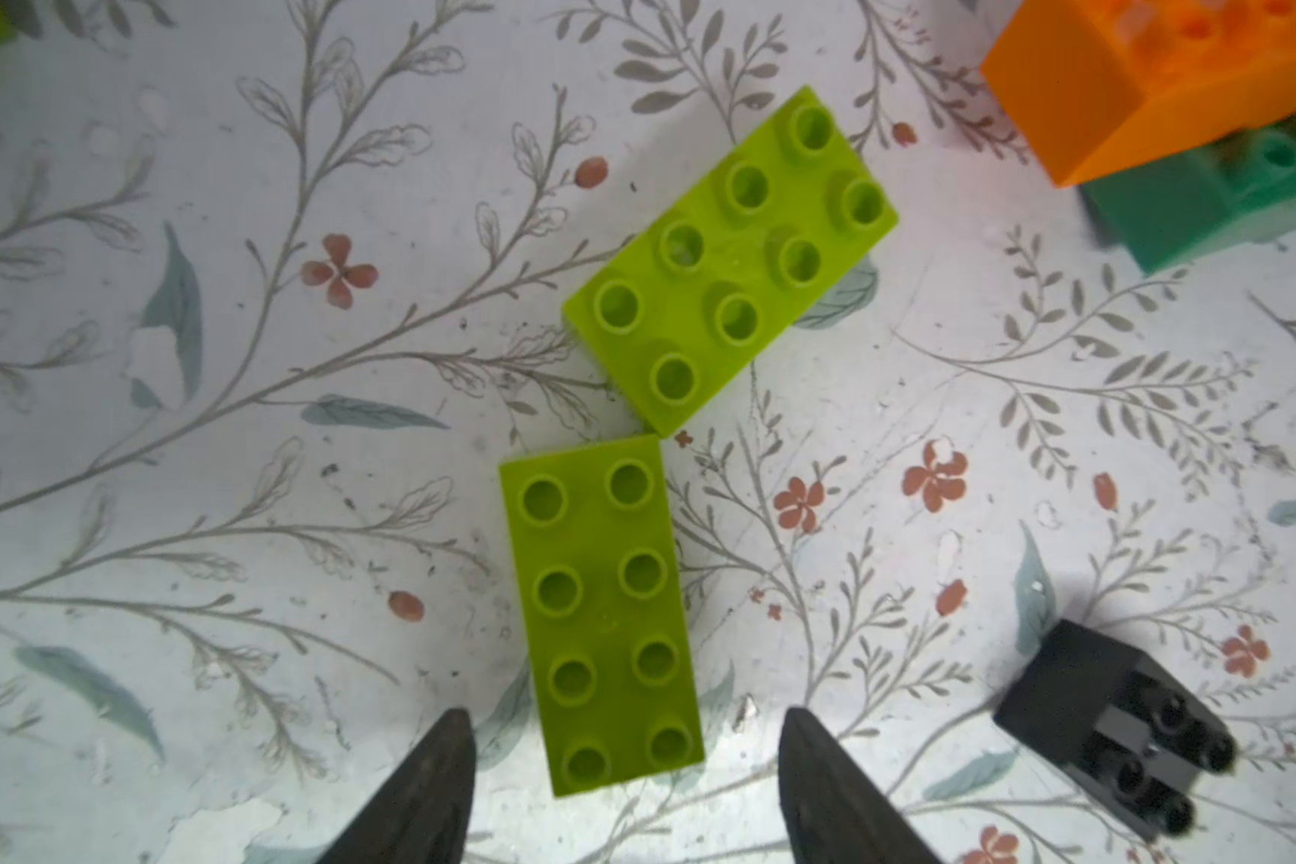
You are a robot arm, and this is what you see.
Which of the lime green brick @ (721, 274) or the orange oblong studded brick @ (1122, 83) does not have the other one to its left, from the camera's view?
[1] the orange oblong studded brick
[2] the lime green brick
[2] the lime green brick
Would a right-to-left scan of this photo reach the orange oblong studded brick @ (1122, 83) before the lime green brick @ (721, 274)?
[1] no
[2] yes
[2] yes
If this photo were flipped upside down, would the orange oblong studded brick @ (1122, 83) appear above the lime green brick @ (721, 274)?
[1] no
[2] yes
[1] no
